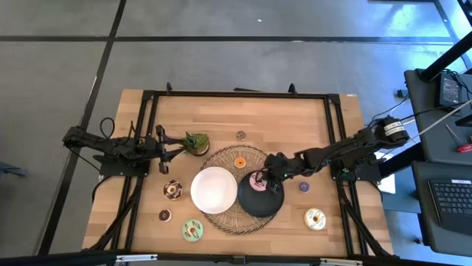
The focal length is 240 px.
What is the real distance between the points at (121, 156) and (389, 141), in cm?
87.7
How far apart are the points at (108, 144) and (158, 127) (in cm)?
19.4
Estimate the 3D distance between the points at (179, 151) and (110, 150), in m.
0.25
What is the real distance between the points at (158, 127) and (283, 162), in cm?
47.1
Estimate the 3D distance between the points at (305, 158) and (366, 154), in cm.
21.6
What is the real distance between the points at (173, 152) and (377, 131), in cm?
68.9
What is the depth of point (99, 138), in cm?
88.6
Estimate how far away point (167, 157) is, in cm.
84.3
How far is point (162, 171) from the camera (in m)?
0.83
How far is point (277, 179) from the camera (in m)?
0.90
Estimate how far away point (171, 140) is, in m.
0.88
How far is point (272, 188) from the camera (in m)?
0.86
